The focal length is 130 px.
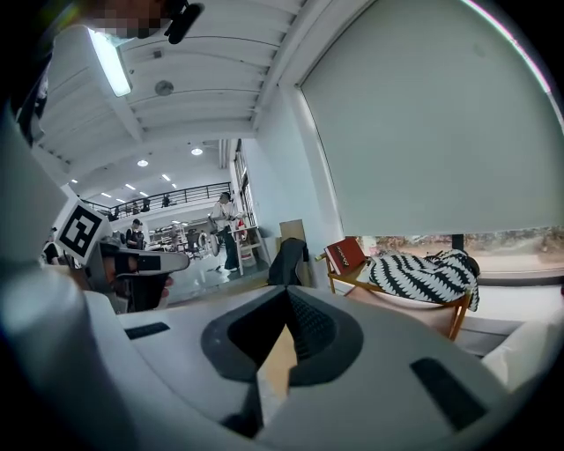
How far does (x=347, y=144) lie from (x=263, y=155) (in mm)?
1547

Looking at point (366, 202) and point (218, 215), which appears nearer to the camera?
point (366, 202)

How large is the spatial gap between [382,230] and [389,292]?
61.7 cm

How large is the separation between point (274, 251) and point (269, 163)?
1.46m

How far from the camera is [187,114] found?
1.43m

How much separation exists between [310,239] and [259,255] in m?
1.74

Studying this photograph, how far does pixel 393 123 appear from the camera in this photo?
59.5 cm

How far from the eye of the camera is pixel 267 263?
2415 millimetres

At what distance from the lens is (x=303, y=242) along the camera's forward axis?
1.07 m

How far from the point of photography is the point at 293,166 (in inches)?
55.58

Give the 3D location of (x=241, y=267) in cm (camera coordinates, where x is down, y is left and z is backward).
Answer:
(75.7, 75.0, -209.1)

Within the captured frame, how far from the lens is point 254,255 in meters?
2.77

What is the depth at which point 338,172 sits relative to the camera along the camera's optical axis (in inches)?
44.18

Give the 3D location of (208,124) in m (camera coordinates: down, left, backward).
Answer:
(-1.618, 1.290, -1.738)

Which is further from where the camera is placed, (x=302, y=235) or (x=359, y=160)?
(x=302, y=235)

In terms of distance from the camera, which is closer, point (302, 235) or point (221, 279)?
point (302, 235)

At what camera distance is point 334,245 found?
2.448 feet
